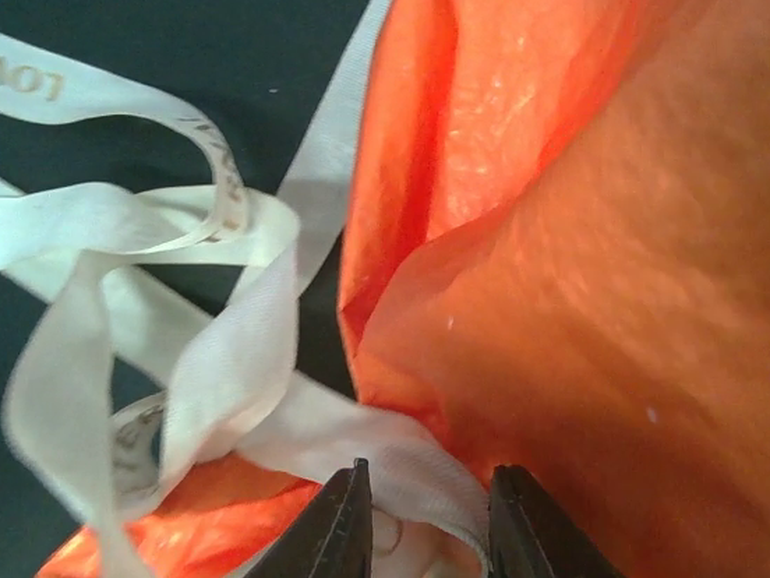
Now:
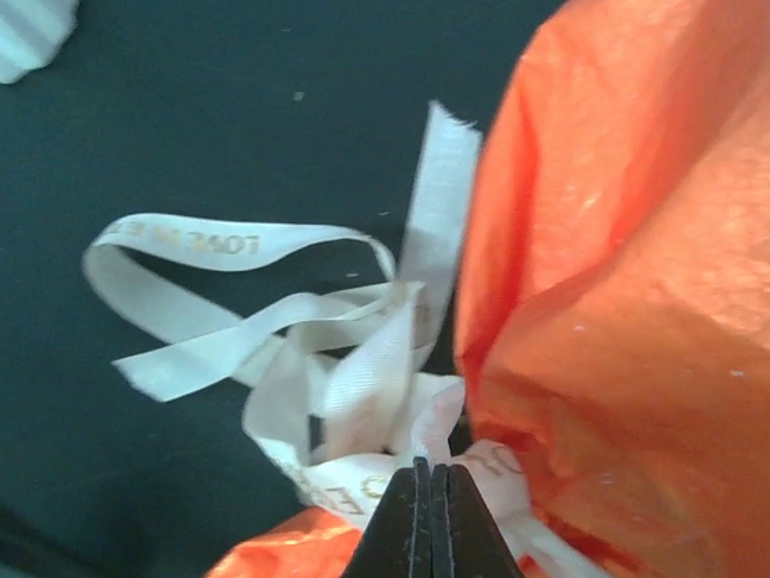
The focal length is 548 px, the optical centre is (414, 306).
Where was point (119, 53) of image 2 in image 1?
out of view
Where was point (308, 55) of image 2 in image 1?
out of view
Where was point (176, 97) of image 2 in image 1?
out of view
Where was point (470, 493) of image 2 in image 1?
on the gripper
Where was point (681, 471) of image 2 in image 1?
[688, 493]
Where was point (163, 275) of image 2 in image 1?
out of view
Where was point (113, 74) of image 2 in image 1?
out of view
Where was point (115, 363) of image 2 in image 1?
out of view
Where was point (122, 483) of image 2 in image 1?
out of view
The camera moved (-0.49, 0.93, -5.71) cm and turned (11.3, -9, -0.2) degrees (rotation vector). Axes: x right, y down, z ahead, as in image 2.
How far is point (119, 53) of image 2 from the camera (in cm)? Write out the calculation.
Match in image 1: out of view, so can't triangulate
Depth by eye ≈ 30.5 cm
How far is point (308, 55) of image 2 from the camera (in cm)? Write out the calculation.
Match in image 1: out of view, so can't triangulate
Depth by eye ≈ 28.1 cm
